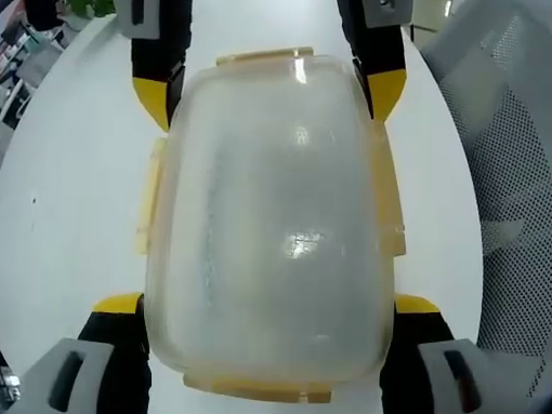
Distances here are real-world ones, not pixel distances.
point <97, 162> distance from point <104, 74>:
24.4 centimetres
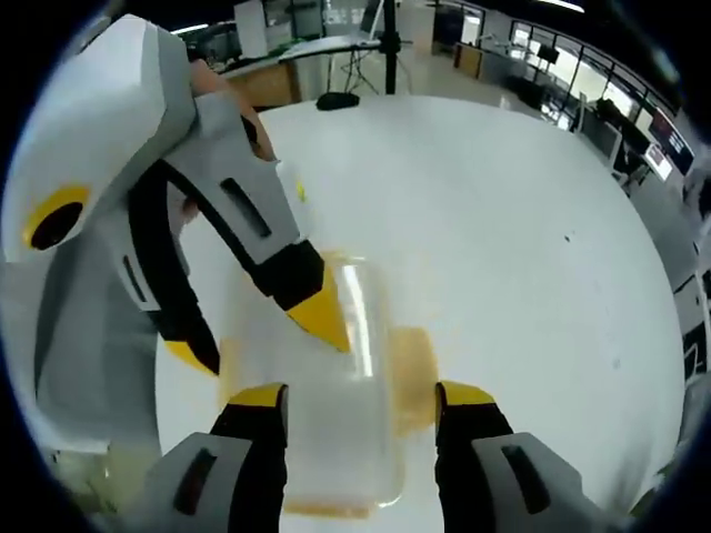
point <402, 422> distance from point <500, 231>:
25.4 centimetres
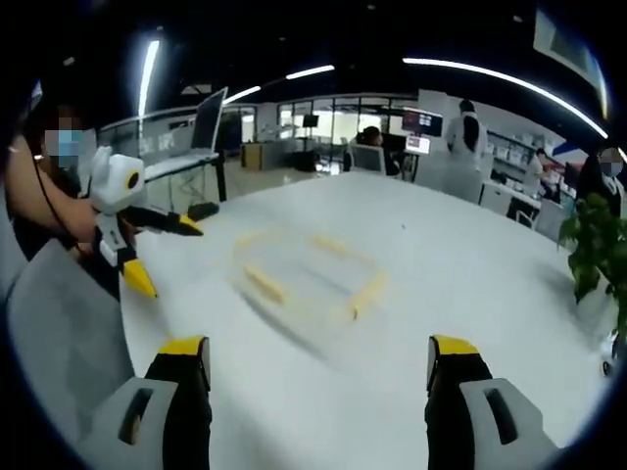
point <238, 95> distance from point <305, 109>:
199.7 centimetres
